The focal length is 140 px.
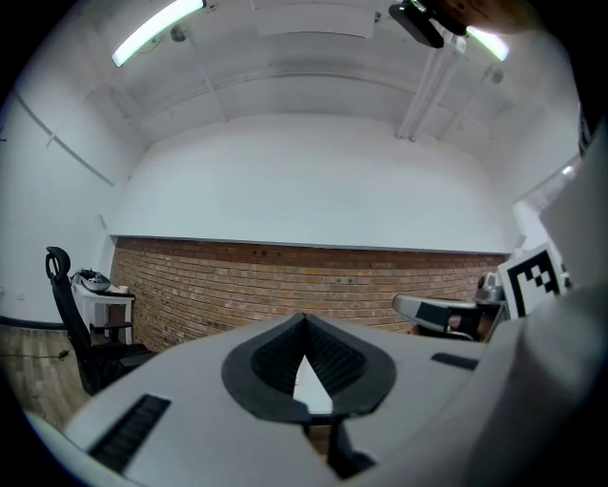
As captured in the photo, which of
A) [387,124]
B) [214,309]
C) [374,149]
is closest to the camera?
[214,309]

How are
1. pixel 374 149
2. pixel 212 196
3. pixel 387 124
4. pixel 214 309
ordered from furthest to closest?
pixel 387 124
pixel 374 149
pixel 212 196
pixel 214 309

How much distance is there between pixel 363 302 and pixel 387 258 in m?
0.396

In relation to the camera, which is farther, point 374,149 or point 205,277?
point 374,149

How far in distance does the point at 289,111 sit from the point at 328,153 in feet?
3.194

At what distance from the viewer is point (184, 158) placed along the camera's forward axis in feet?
4.218

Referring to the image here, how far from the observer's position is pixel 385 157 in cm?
120.3

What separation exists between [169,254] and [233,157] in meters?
1.152

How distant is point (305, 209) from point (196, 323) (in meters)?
1.265

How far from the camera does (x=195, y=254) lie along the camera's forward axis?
42.95 inches

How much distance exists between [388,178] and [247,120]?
71.05 inches

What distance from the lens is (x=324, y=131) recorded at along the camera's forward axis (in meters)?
1.319

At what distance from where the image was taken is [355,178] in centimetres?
111.4

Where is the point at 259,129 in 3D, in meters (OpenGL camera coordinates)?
(-0.505, 1.312, -1.354)

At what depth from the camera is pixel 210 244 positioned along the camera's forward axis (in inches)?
43.93

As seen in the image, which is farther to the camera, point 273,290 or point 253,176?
point 253,176

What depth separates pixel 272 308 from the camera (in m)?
0.964

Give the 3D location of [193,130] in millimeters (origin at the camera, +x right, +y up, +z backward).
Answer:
(-1623, 1680, -1477)

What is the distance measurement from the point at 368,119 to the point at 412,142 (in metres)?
0.622

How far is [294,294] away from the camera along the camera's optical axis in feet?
3.257

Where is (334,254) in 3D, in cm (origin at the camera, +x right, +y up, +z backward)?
(23.4, -8.7, -107.2)

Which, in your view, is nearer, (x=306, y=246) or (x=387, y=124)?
(x=306, y=246)

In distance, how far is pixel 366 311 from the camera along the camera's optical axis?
945mm
